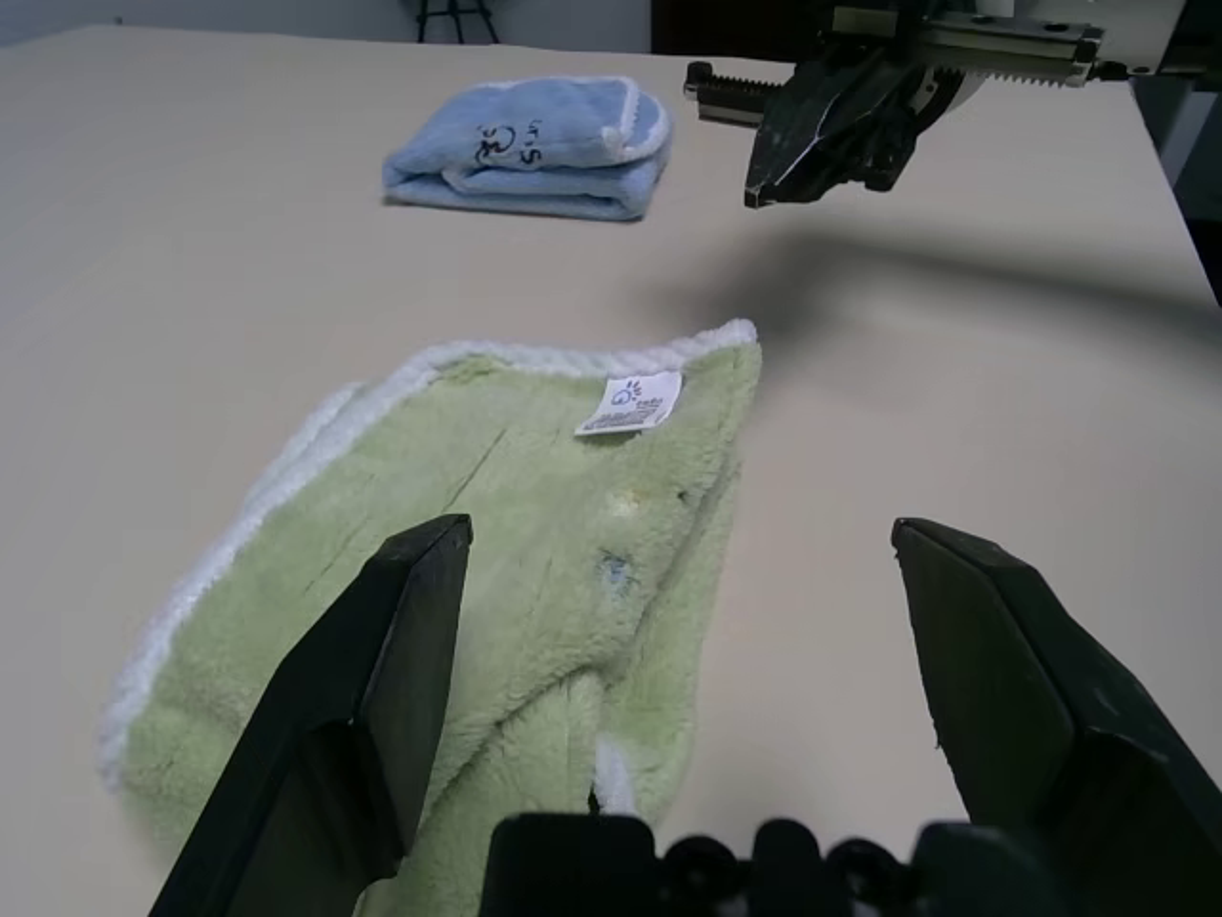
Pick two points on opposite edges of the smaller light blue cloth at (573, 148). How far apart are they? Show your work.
True size ≈ 16.1 cm
Edges: (403, 148), (667, 148)
Apparent size = 667 - 403 = 264 px
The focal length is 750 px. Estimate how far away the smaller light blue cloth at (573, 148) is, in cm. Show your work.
Depth = focal length · true size / apparent size = 750 · 16.1 / 264 = 45.7 cm
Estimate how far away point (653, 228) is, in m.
0.43
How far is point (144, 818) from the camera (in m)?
0.18
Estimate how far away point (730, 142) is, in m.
0.53
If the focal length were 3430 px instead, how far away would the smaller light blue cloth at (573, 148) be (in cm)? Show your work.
Depth = focal length · true size / apparent size = 3430 · 16.1 / 264 = 209.2 cm
